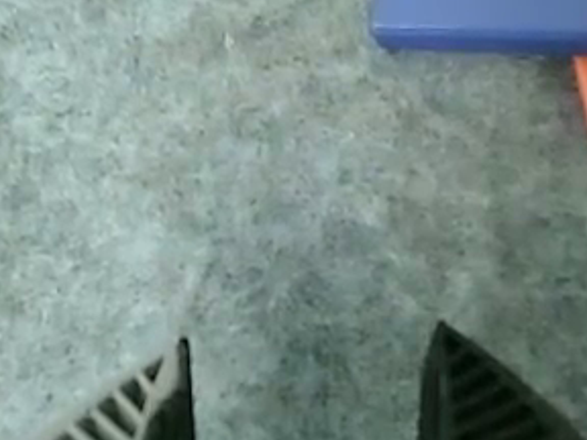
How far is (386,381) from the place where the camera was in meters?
0.15

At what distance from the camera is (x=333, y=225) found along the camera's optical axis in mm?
154

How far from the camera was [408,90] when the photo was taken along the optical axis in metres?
0.16

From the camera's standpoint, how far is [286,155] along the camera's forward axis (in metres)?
0.16

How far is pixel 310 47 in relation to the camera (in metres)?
0.16

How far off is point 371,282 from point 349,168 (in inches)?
0.76

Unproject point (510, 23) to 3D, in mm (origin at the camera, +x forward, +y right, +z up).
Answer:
(150, 35, 32)

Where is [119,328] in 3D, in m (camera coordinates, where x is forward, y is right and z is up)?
(0.156, -0.030, -0.018)

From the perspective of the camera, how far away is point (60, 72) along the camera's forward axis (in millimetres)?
165

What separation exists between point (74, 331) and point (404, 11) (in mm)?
77

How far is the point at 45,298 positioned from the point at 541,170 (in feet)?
0.28

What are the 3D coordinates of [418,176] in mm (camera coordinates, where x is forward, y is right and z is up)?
(154, 21, 7)

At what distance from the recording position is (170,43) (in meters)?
0.16

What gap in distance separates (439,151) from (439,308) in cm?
2.6

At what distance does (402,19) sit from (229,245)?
0.156ft

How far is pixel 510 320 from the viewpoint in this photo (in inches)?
5.84

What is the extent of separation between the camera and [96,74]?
16.4 centimetres

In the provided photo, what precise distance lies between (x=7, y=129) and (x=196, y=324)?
0.05 metres
